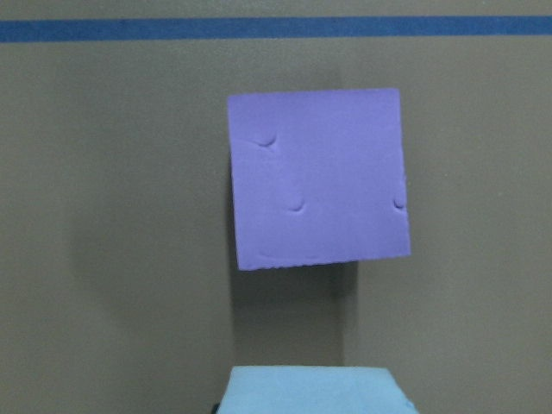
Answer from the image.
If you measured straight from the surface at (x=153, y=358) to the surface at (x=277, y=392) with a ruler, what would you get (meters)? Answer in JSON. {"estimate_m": 0.082}
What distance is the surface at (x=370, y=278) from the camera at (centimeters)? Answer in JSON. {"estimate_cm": 20.1}
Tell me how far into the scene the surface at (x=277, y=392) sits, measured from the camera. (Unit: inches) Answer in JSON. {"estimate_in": 5.3}
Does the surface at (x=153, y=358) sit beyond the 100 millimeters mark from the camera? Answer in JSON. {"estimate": true}
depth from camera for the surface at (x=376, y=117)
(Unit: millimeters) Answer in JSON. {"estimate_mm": 139}
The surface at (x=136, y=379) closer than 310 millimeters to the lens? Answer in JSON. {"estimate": true}
